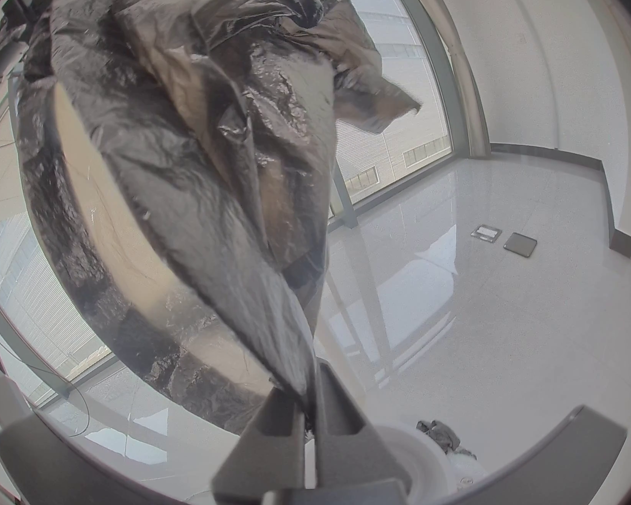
What is the depth value of the spot at pixel (422, 125)?
=> 1.40 m.
Is the spot at pixel (349, 144) nearer than 3 m to the camera or not? Return a boolean.
=> True
Estimate the camera's range to the spot at pixel (426, 184).
=> 1.35 m.
